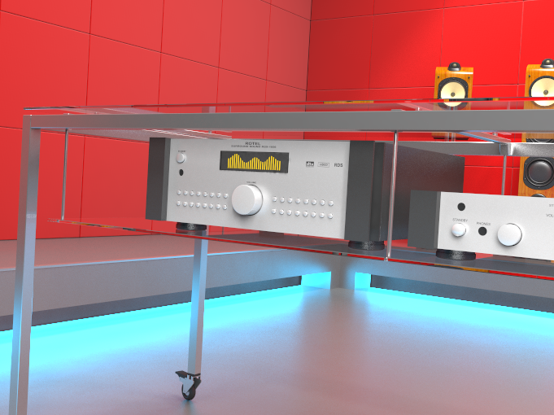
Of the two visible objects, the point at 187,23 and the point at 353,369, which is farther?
the point at 187,23

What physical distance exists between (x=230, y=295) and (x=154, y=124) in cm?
248

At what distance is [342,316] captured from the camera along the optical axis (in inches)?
126

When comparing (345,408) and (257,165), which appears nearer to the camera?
(257,165)

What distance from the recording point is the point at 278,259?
3.59 metres

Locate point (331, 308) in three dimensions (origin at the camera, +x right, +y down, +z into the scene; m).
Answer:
(0.26, 0.48, 3.39)

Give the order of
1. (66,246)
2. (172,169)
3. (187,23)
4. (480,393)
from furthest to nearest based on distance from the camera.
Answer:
(187,23)
(66,246)
(480,393)
(172,169)

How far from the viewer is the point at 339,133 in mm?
1548

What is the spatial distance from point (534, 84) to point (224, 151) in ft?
10.5

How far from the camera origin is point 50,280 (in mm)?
2451

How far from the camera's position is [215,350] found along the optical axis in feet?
7.97

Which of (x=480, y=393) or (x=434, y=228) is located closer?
(x=434, y=228)

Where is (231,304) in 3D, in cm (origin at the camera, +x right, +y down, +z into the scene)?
(-21, 45, 334)

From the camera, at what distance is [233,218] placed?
1157mm

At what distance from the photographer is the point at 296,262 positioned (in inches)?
147

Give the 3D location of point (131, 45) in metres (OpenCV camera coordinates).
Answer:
(-0.76, -0.84, 3.76)

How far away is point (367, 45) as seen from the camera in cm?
490

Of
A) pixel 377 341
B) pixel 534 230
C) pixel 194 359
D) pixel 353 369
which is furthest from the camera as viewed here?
pixel 377 341

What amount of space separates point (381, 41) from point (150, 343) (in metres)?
3.07

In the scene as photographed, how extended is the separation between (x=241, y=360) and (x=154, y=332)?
48 centimetres

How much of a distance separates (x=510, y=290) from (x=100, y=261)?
80.2 inches

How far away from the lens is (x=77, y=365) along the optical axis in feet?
7.01

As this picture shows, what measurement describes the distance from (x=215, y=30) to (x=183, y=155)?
3247mm
